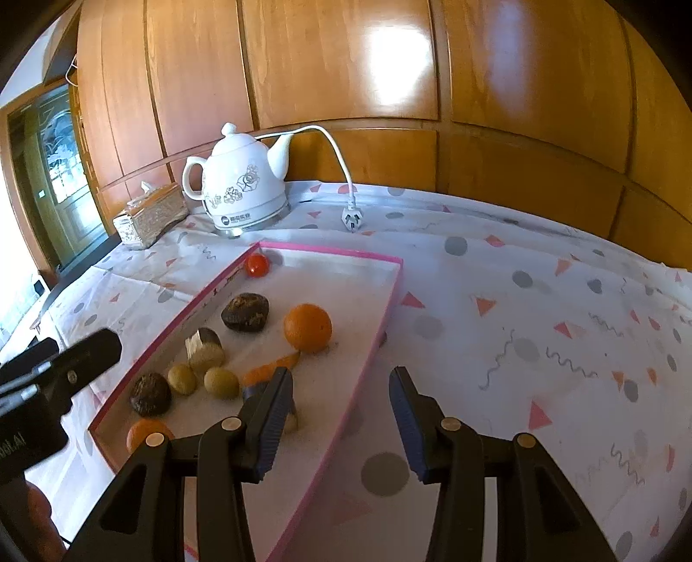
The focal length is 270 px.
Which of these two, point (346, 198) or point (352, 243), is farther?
point (346, 198)

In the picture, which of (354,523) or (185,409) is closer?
(354,523)

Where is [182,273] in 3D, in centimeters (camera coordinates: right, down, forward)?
(-23.6, -4.1, 34.7)

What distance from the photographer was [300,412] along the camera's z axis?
7.00 inches

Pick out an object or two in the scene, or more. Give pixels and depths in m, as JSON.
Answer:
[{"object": "orange", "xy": [307, 327], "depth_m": 0.201}, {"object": "white floral electric kettle", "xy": [244, 186], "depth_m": 0.375}, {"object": "pink-rimmed white tray", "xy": [328, 255], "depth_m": 0.299}, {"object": "red cherry tomato", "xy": [257, 263], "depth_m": 0.301}]

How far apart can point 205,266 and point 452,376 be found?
0.342 m

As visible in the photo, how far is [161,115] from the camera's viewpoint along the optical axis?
49.3 cm

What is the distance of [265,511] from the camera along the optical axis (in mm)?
122

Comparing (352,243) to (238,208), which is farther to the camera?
(238,208)

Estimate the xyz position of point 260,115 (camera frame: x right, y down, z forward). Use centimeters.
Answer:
(-16.8, -39.1, 44.3)

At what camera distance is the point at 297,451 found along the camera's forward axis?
155 millimetres

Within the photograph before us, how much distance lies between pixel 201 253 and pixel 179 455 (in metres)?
0.373

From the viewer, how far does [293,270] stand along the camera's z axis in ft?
1.027

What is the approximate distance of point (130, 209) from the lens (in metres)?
0.428

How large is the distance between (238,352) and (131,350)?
0.508ft

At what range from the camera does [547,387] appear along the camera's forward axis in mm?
170

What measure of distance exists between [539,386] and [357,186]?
41.4 cm

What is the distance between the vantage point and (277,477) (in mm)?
141
